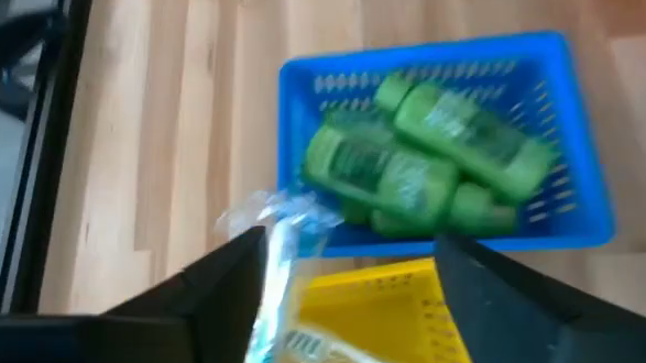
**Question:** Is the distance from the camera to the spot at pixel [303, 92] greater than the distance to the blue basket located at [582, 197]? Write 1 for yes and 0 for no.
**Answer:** 1

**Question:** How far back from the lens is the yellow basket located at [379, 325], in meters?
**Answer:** Somewhere near 0.198 meters.

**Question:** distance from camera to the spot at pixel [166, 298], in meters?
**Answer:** About 0.063 meters.

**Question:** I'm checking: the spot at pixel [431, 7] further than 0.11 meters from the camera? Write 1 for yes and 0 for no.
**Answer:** 1

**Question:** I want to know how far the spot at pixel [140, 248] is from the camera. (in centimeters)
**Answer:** 23.7 centimeters, roughly.

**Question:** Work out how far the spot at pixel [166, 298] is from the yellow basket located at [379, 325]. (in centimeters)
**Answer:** roughly 16.0 centimeters

